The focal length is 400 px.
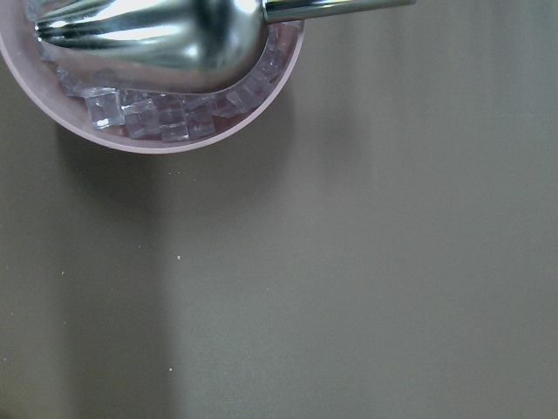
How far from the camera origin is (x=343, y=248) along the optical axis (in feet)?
1.23

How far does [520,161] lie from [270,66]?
0.863 ft

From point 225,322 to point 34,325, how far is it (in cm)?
16.3

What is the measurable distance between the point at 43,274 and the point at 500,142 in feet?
1.42

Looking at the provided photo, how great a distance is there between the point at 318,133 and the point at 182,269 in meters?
0.17

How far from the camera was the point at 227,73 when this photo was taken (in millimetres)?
268

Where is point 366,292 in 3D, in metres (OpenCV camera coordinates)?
(0.081, 0.079, 0.376)

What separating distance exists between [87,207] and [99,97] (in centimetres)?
11.0

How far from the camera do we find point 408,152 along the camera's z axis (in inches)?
14.87

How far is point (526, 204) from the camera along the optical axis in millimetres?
390

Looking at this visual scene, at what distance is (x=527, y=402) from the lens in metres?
0.39

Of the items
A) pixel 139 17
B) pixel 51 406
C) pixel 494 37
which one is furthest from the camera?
pixel 494 37

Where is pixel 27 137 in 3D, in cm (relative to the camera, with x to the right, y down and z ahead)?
(-21.5, -6.0, 34.3)

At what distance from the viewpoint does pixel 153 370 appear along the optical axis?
0.36 metres

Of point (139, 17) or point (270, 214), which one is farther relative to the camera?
point (270, 214)

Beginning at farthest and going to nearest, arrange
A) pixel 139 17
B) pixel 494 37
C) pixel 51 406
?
pixel 494 37 → pixel 51 406 → pixel 139 17

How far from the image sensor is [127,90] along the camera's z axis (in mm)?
285

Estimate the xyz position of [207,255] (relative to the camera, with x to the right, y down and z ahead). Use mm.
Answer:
(-65, 42, 361)

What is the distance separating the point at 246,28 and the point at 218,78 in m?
0.04

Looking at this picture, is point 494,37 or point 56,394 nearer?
point 56,394

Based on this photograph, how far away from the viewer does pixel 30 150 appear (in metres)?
0.34

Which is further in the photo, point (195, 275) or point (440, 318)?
point (440, 318)

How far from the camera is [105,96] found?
282mm
